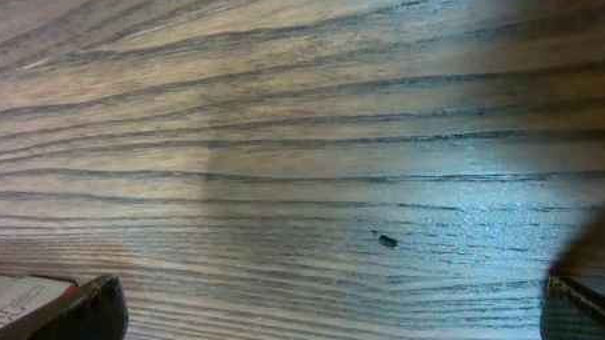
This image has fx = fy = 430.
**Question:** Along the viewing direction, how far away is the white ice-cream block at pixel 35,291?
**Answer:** It's about 6.7 inches away.

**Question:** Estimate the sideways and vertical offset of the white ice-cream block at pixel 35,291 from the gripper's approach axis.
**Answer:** You'd move 4.7 inches to the left and 2.1 inches down.

